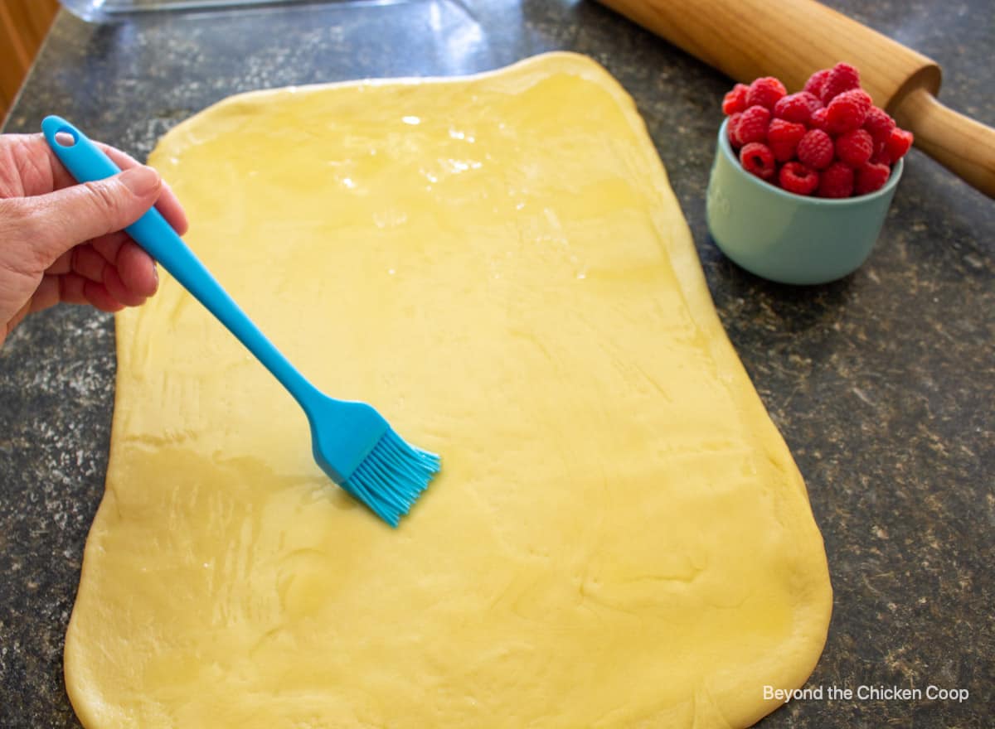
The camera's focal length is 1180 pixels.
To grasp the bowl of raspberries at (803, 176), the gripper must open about 9.5 cm.
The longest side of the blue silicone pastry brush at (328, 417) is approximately 20.3 cm.
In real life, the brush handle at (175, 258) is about 14.4 cm long.
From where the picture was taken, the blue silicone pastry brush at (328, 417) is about 45.3 cm away.
